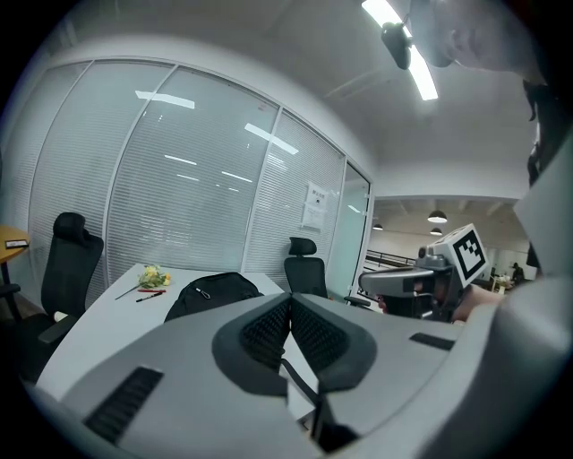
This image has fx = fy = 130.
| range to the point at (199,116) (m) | 0.73 |
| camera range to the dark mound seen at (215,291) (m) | 0.49 |
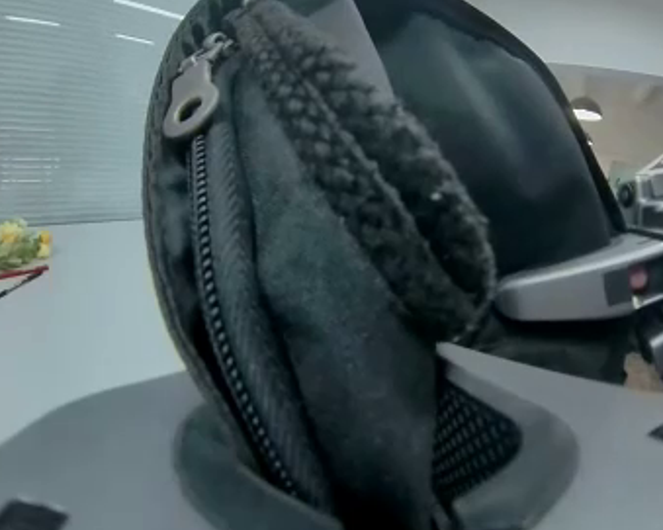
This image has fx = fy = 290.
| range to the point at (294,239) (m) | 0.09 |
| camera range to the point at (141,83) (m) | 0.79 |
